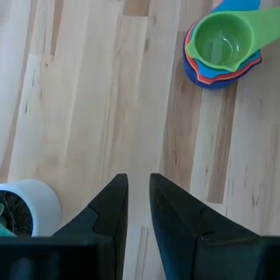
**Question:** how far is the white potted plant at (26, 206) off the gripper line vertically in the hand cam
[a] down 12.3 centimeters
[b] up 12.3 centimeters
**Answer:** a

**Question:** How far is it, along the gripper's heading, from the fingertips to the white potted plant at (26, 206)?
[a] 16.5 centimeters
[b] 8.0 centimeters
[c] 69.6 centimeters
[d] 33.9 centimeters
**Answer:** a

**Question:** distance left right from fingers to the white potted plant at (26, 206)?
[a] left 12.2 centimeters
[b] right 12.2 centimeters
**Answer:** a

